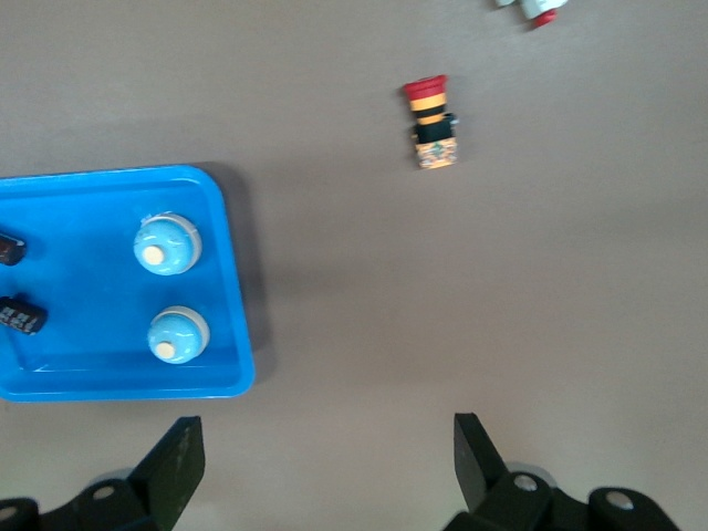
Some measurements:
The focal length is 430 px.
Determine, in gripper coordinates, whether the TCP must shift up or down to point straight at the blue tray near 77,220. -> up
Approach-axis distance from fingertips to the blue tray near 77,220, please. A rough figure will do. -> 0.30 meters
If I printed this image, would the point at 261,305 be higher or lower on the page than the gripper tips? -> higher
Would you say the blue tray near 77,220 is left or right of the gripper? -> left
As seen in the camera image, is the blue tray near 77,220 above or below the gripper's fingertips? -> above
